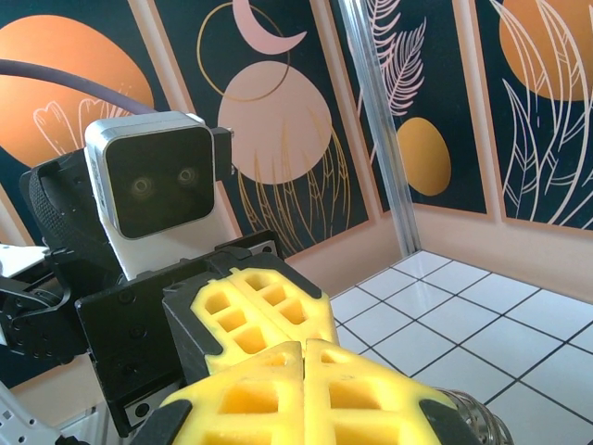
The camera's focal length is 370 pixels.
Seen from the camera, point (339,385) lies at a depth of 7.0 centimetres.
The actual distance between point (213,51) and point (575,138) is close to 62.6 centimetres.
Comparing point (575,138) and point (307,380), the more distant object is point (575,138).
Out of point (498,322) and point (213,51), the one further from the camera is point (213,51).
Point (458,342) sits 57.5 centimetres from the camera.
Measured from the camera, point (473,154) is 68.1 centimetres away.
The segment joining point (339,385) and point (498,322) has a length of 62.1 centimetres.
